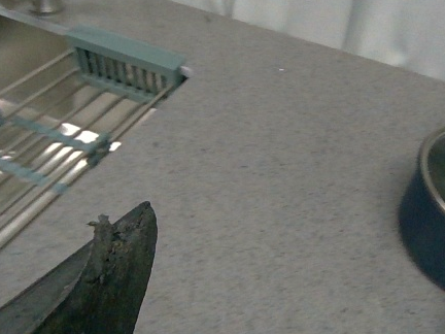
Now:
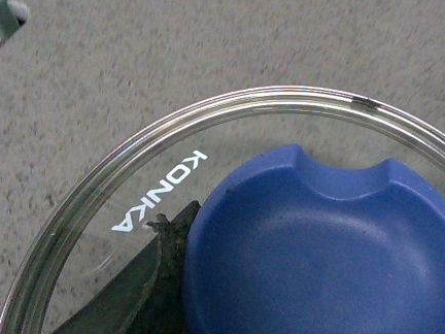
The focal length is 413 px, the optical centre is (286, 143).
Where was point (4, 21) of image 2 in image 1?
[177, 76]
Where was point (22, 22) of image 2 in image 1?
[185, 77]
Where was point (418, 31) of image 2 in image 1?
[394, 105]
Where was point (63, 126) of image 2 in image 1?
[208, 124]
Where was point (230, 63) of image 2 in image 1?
[289, 107]
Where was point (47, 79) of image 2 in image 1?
[201, 104]
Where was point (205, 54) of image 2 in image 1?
[277, 102]
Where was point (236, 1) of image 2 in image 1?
[295, 79]
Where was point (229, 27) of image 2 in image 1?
[290, 91]
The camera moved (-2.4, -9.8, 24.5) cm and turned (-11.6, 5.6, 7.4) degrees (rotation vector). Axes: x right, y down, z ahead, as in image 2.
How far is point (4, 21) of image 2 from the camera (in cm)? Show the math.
Match in image 1: (177, 76)
Lens distortion: small
Without the rotation = (177, 76) rotated by (11.6, -5.6, -7.4) degrees = (111, 1)
Shift in x = 111 - 4 = 107 px
Pixels from centre = 111 - 286 = -175 px
Depth = (focal length * move right - pixels from centre * move ahead) / shift = (413 * (-2.4) - (-175) * 24.5) / 107 = (-991.2 - (-4287.5)) / 107 = 3296.3 / 107 = 30.8 cm
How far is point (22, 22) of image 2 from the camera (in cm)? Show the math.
Match in image 1: (185, 77)
Lens distortion: small
Without the rotation = (185, 77) rotated by (11.6, -5.6, -7.4) degrees = (120, 2)
Shift in x = 120 - 22 = 98 px
Pixels from centre = 120 - 286 = -166 px
Depth = (focal length * move right - pixels from centre * move ahead) / shift = (413 * (-2.4) - (-166) * 24.5) / 98 = (-991.2 - (-4067)) / 98 = 3075.8 / 98 = 31.4 cm
